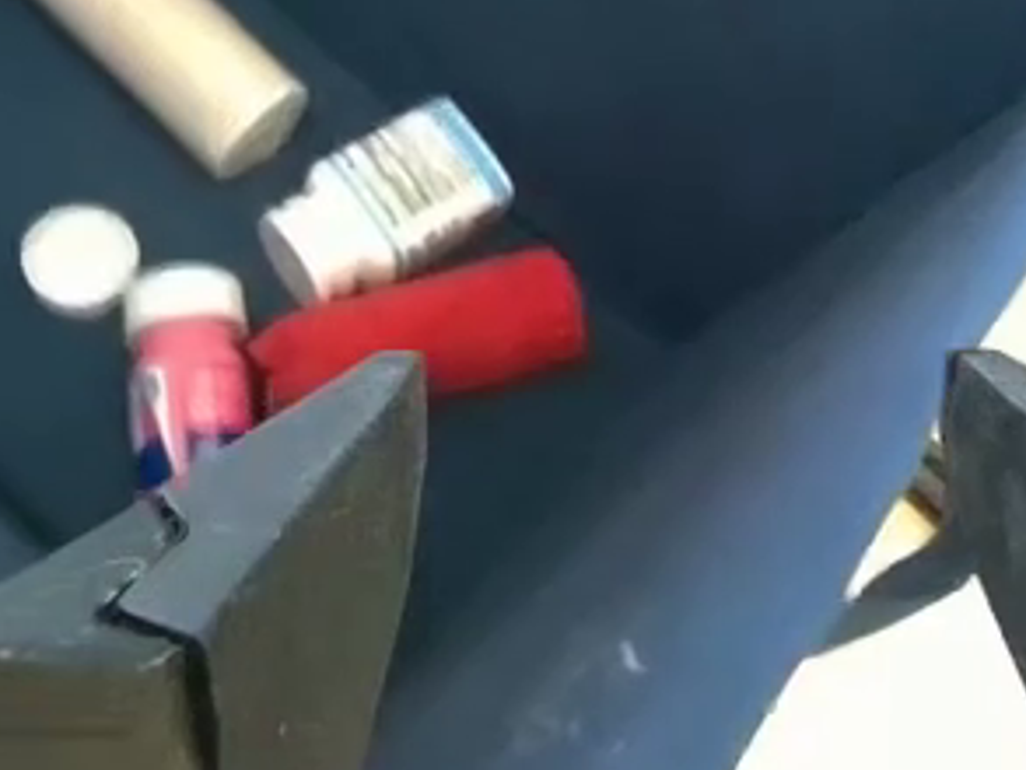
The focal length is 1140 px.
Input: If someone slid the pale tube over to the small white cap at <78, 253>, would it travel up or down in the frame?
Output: Down.
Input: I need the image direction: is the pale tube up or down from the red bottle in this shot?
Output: Up.
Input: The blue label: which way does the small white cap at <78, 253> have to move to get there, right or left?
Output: Right.
